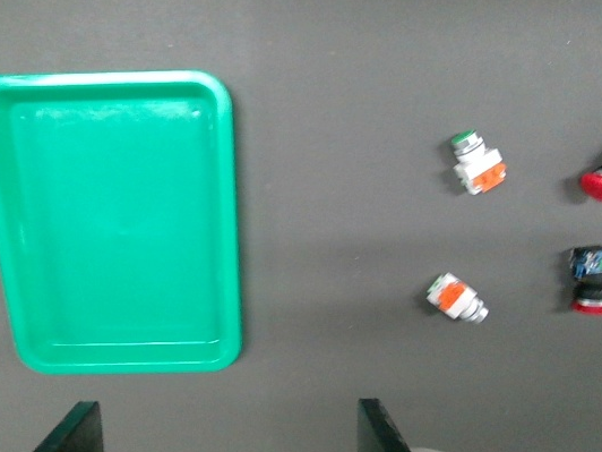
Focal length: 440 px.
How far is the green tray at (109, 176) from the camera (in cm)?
48.6
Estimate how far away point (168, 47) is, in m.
0.449
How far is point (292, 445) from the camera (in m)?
0.581
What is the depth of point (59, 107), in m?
0.463
